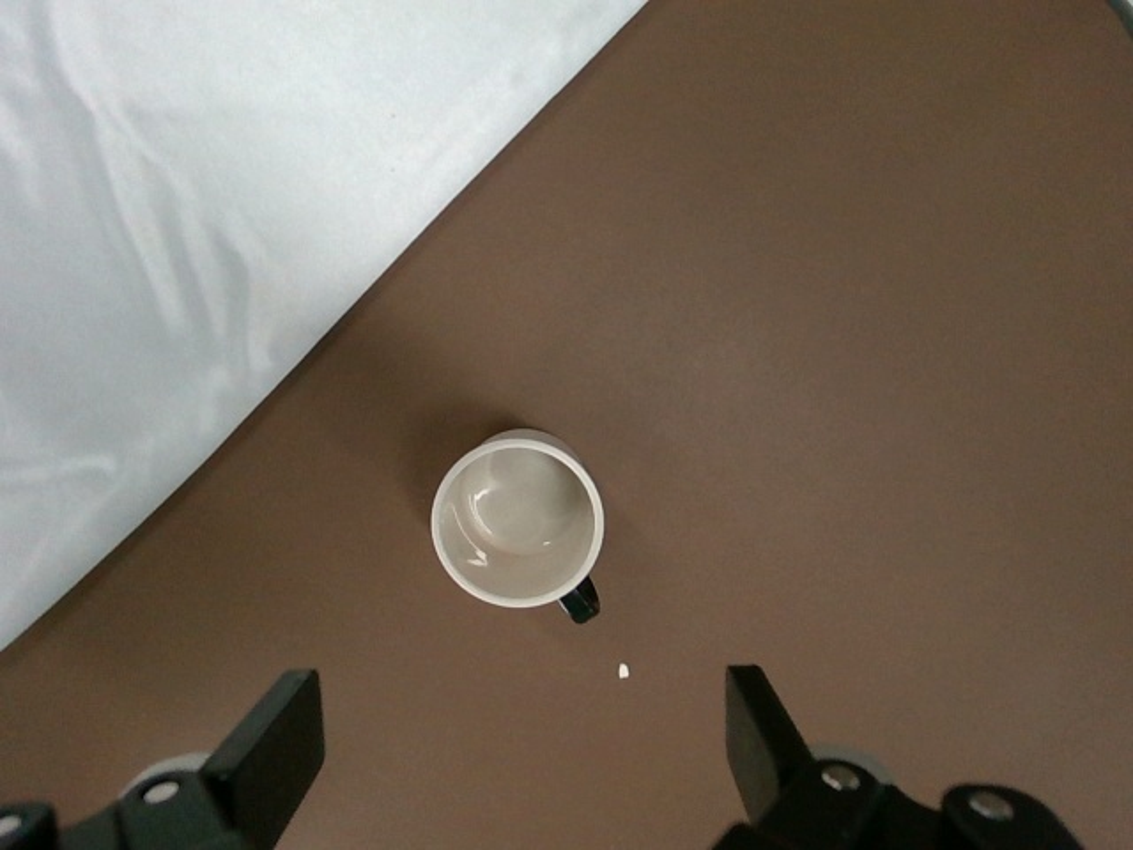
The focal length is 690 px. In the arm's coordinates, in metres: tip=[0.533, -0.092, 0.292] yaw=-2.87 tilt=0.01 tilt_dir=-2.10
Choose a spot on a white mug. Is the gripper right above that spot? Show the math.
White mug: at (517, 521)
Where the gripper would land: (546, 470)
Offset right in the picture ≈ -0.019 m
Offset up in the picture ≈ -0.035 m
Picture right, in the arm's axes = (cos(yaw), sin(yaw)) = (cos(-2.87), sin(-2.87)) = (-0.963, -0.268)
Picture up, in the arm's axes = (-sin(yaw), cos(yaw)) = (0.268, -0.963)
Move = offset right · picture right + offset up · picture up = -0.019 · (-0.963, -0.268) + (-0.035) · (0.268, -0.963) = (0.009, 0.039) m
Target = tip + move = (0.533, -0.092) + (0.009, 0.039) = (0.542, -0.053) m
Length of the move = √(0.009² + 0.039²) = 0.040 m
Lined up (within 0.02 m)? 0.040 ≥ 0.02, so no
